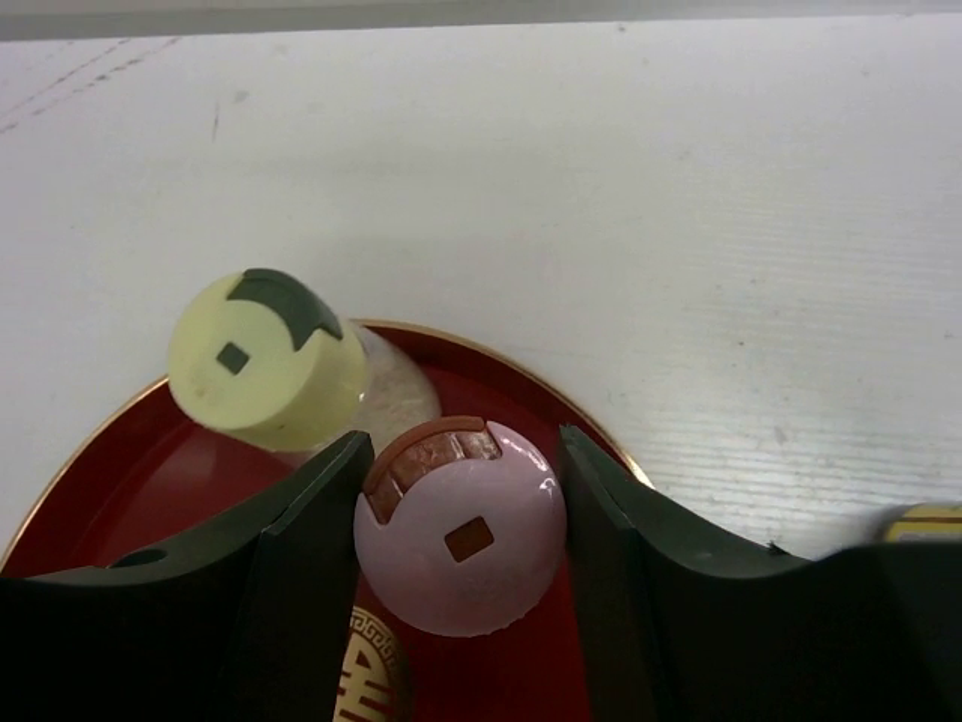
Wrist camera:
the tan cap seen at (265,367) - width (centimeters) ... 5.6
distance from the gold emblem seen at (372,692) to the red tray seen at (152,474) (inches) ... 5.6
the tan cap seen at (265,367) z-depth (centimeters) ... 15.7
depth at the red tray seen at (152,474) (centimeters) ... 27.4
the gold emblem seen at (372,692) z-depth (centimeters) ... 23.0
